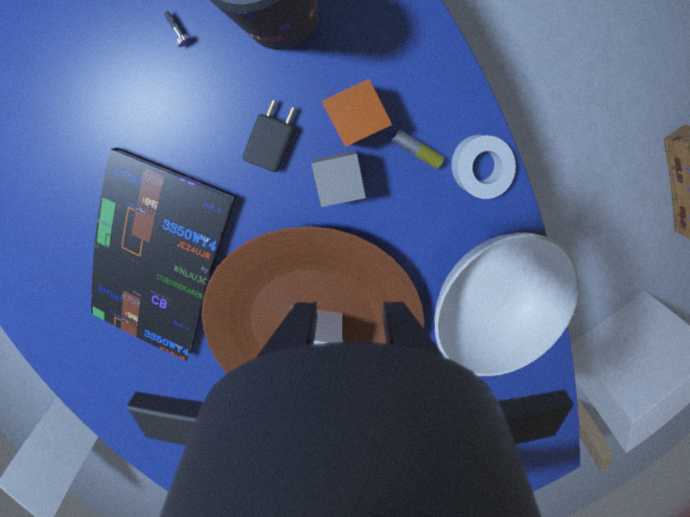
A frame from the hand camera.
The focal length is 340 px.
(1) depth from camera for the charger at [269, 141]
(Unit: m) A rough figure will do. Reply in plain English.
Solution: The camera is 0.28 meters from the charger at [269, 141].
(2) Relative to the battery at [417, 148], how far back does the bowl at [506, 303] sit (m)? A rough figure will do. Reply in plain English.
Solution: The gap is 0.08 meters.
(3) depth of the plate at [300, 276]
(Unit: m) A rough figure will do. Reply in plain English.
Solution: Maybe 0.34 meters.
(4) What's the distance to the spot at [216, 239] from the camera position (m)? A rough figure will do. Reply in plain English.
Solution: Its depth is about 0.31 meters.
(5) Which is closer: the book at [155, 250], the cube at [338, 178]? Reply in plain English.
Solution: It looks like the cube is nearer.
